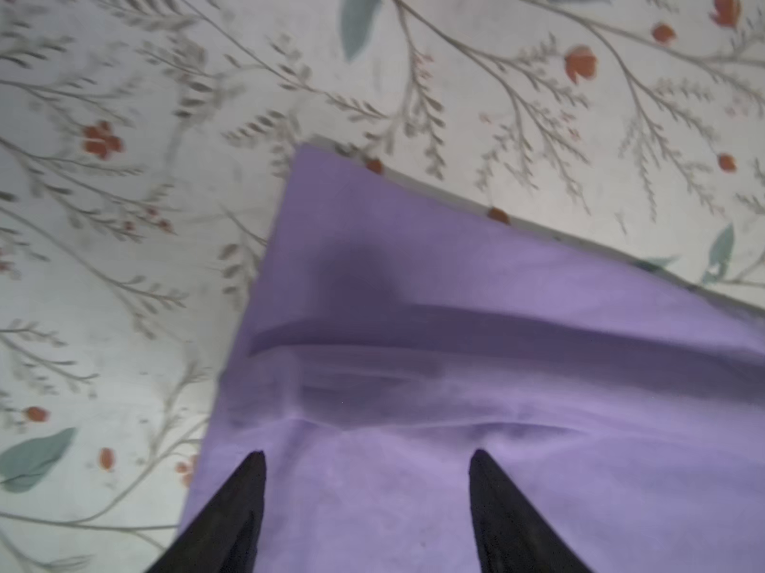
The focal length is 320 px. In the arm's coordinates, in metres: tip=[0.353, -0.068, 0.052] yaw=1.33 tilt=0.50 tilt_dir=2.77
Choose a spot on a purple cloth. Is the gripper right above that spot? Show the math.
Purple cloth: at (437, 335)
Where the gripper would land: (356, 427)
Error right in the picture: about 0.034 m
Error up in the picture: about 0.033 m
Picture right, in the arm's axes = (cos(yaw), sin(yaw)) = (cos(1.33), sin(1.33)) = (0.238, 0.971)
Picture up, in the arm's axes = (-sin(yaw), cos(yaw)) = (-0.971, 0.238)
Move = error right * picture right + error up * picture up = 0.034 * (0.238, 0.971) + 0.033 * (-0.971, 0.238) = (-0.024, 0.041) m
New position = tip + move = (0.353, -0.068) + (-0.024, 0.041) = (0.329, -0.027) m
Length of the move = sqrt((-0.024)^2 + 0.041^2) = 0.048 m
Lined up (within 0.02 m)? 0.048 >= 0.02, so no
